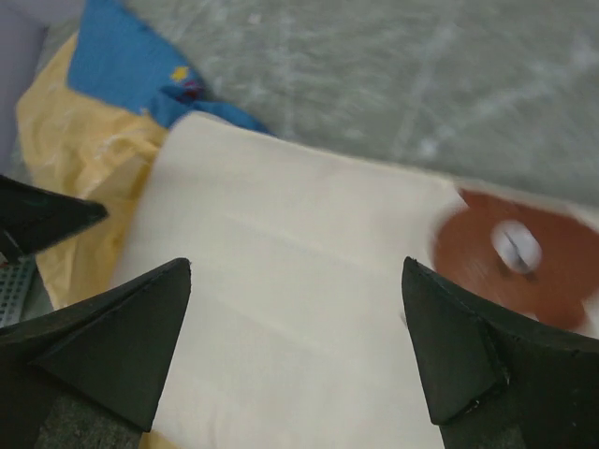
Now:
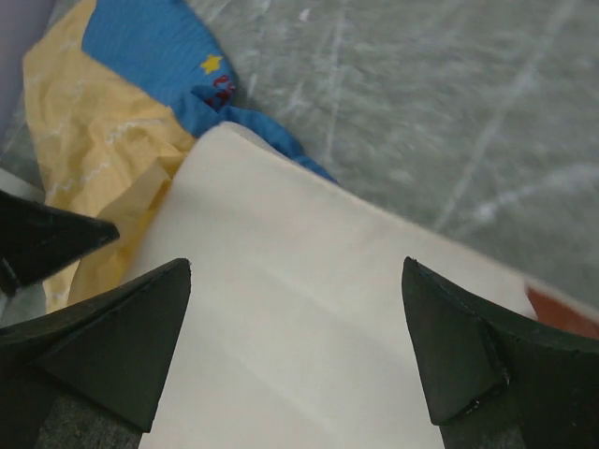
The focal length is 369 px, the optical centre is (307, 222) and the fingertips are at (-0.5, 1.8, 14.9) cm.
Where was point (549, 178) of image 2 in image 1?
[478, 108]
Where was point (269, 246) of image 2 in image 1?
[239, 200]
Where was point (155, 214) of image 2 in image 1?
[140, 195]
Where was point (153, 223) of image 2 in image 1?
[138, 203]
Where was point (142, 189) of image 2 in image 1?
[125, 173]
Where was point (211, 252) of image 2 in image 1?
[191, 214]
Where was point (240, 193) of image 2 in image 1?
[211, 163]
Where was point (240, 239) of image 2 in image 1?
[214, 199]
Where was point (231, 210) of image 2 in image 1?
[205, 177]
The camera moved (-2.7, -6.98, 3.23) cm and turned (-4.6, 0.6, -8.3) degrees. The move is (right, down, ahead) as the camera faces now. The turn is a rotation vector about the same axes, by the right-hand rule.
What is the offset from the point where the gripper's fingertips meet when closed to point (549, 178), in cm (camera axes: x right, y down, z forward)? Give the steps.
Same point in image 1: (478, 108)
Lens distortion: small
Corrected for the turn = (478, 108) rotated by (4.6, -0.6, 8.3) degrees = (495, 102)
Disparity in y = 102 - 178 = -76 px
Pixels from centre = 102 - 222 = -120 px
Depth = (focal length * move down - pixels from centre * move ahead) / disparity = (369 * (-6.98) - (-120) * 3.23) / (-76) = (-2575.62 - (-387.6)) / (-76) = -2188.02 / (-76) = 28.8 cm
Right of the camera ~ 19.2 cm
Down from the camera ~ -3.5 cm
Offset = (right, down, depth) - fingertips = (19.2, -3.5, 28.8) - (-0.5, 1.8, 14.9) = (19.7, -5.3, 13.9) cm
If I closed now, would that point be between the fingertips? no
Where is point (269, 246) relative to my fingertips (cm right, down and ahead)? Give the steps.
Same point in image 1: (239, 200)
Lens distortion: small
Corrected for the turn = (239, 200) rotated by (4.6, -0.6, 8.3) degrees = (240, 160)
Disparity in y = 160 - 246 = -86 px
Pixels from centre = 160 - 222 = -62 px
Depth = (focal length * move down - pixels from centre * move ahead) / disparity = (369 * (-6.98) - (-62) * 3.23) / (-86) = (-2575.62 - (-200.26)) / (-86) = -2375.36 / (-86) = 27.6 cm
Right of the camera = (x - centre x) * depth / focal length = (269 - 307) * 27.6 / 369 = -2.8 cm
Down from the camera = (y - centre y) * depth / focal length = (246 - 222) * 27.6 / 369 = 1.8 cm
Offset = (right, down, depth) - fingertips = (-2.8, 1.8, 27.6) - (-0.5, 1.8, 14.9) = (-2.3, 0.0, 12.7) cm
If I closed now, would that point be between the fingertips? no
